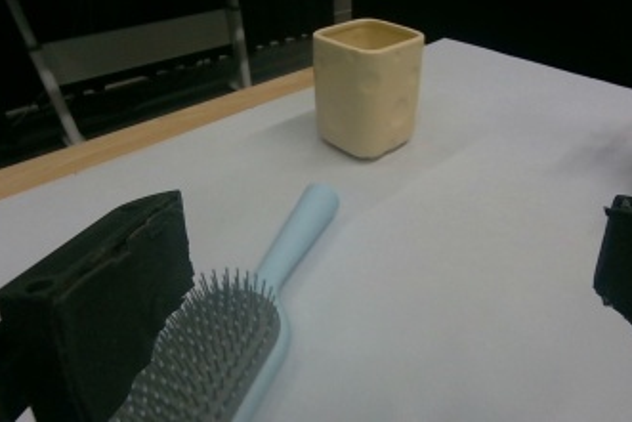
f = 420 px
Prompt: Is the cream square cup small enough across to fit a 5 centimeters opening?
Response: no

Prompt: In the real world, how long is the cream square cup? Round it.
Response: about 14 centimeters

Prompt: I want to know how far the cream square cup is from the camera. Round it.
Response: about 36 centimeters

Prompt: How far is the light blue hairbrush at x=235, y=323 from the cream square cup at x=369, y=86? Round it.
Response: about 22 centimeters

